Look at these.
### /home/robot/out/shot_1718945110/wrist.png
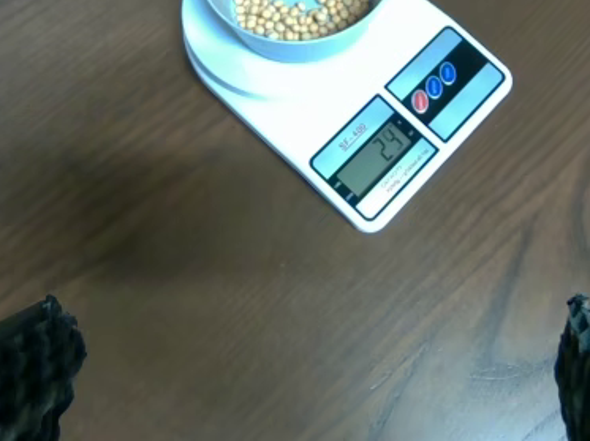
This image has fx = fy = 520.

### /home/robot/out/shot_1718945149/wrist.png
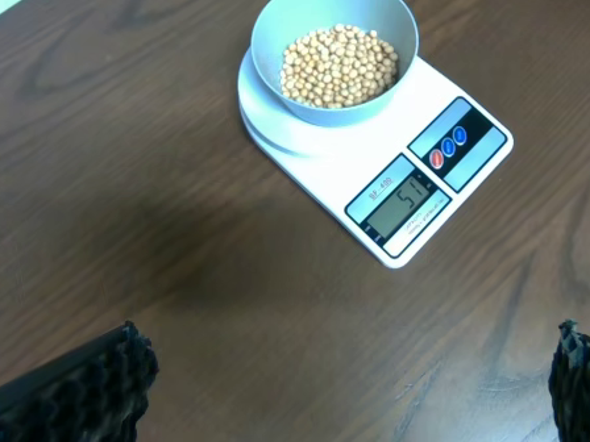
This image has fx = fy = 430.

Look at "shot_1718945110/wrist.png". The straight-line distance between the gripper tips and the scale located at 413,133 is 25.6cm.
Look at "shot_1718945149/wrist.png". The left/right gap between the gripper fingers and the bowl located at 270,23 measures 6.3cm left.
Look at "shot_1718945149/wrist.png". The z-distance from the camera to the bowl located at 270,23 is 32.3cm.
